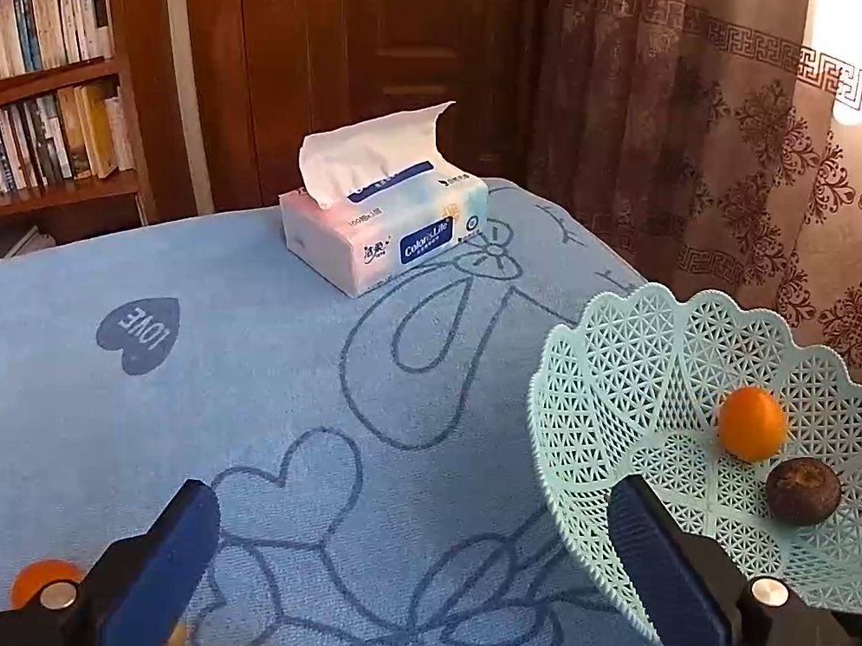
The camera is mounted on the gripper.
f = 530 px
- camera depth of the oval orange fruit at (753, 427) (cm): 21.9
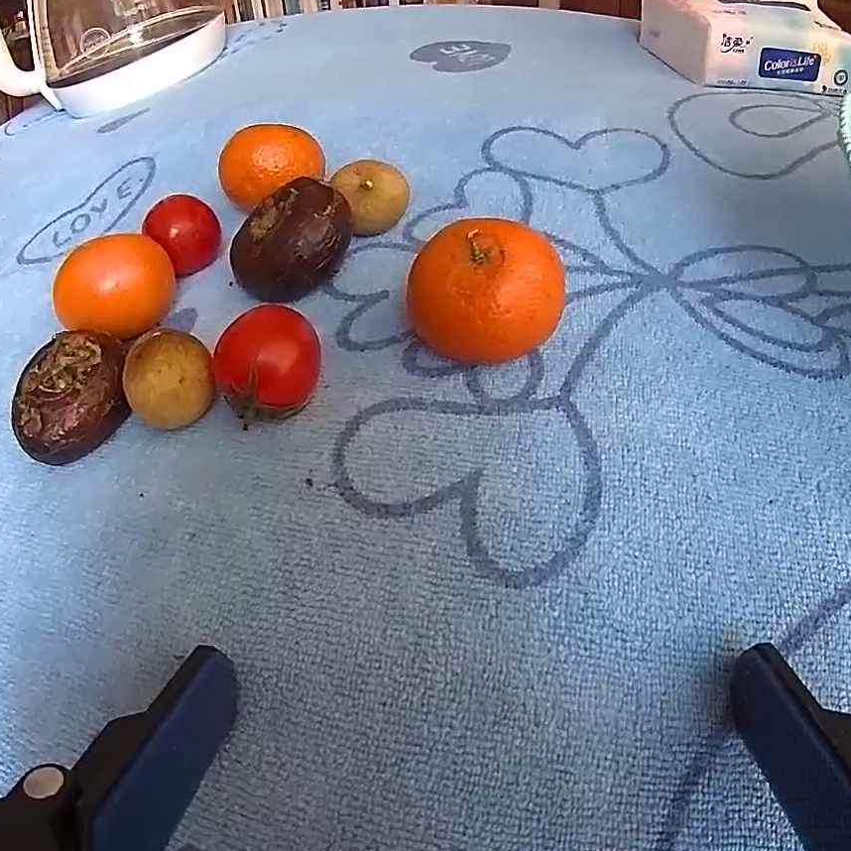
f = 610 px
- camera depth of the tissue box (cm): 26.0
